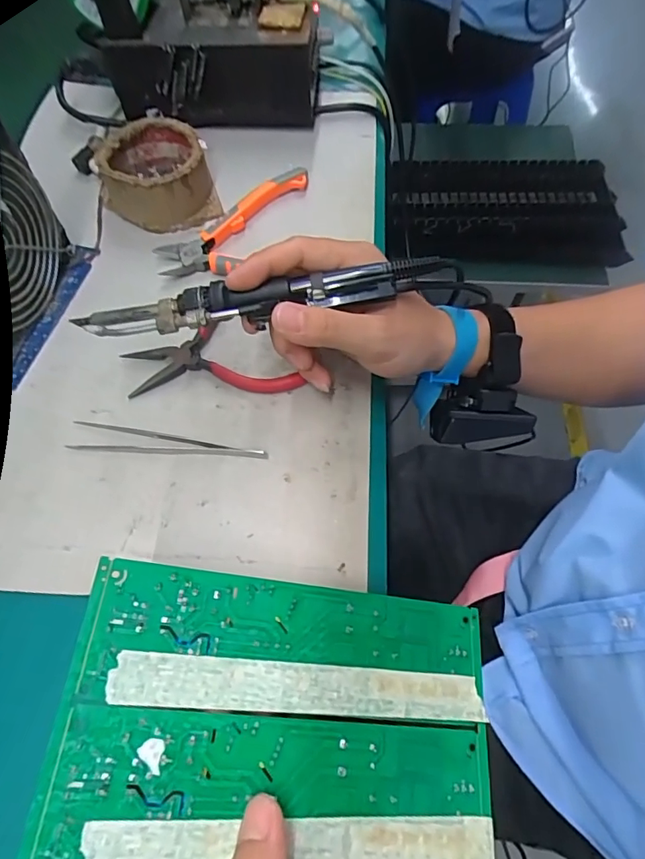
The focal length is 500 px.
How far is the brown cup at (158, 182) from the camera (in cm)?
41.4
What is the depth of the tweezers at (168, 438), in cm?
32.3
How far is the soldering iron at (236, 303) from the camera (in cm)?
28.8
